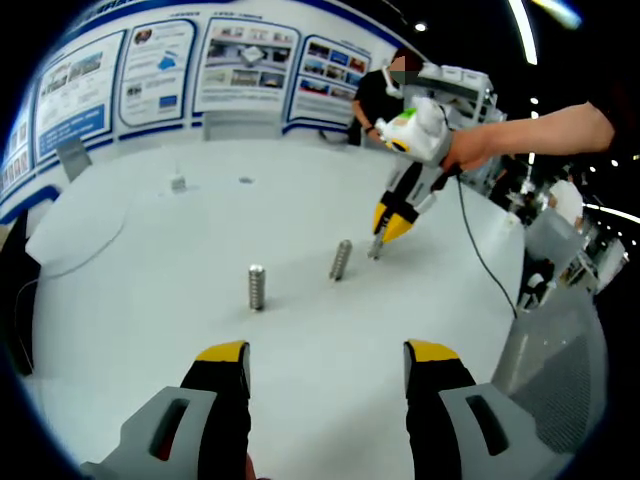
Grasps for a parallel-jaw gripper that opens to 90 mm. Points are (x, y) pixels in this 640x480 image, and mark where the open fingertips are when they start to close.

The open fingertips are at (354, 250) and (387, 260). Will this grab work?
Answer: No

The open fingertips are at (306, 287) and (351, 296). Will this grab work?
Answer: No

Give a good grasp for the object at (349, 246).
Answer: [[320, 256], [359, 269]]

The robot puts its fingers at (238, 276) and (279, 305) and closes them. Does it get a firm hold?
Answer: Yes

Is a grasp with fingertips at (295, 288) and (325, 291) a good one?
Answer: No

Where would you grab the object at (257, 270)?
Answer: [[231, 288], [283, 293]]

